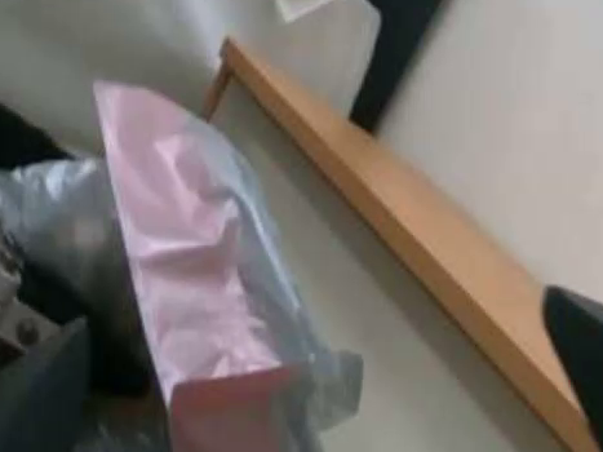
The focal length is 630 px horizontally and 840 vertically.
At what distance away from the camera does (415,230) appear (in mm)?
362

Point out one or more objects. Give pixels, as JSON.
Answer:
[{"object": "bag", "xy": [205, 319]}]

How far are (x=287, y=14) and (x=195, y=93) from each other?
4.18 inches

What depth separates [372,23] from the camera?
73.3cm

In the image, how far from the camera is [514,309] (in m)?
0.381

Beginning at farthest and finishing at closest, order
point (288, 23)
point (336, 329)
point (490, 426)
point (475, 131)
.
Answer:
point (475, 131) → point (288, 23) → point (336, 329) → point (490, 426)

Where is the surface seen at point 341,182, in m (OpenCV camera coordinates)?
(0.023, -0.019, 0.380)

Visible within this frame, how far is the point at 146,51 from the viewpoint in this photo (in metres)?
0.519

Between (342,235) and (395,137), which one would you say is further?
(395,137)

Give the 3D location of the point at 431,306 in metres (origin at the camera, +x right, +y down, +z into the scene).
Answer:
(0.070, 0.033, 0.343)

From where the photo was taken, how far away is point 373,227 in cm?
36.1

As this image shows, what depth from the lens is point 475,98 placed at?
29.00 inches

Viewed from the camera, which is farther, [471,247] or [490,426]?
[471,247]

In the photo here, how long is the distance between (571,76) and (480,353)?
431 mm

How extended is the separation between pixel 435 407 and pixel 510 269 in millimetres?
273

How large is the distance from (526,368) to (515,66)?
1.573 feet

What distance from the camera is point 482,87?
0.734 meters

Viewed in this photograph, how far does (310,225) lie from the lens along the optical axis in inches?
16.20
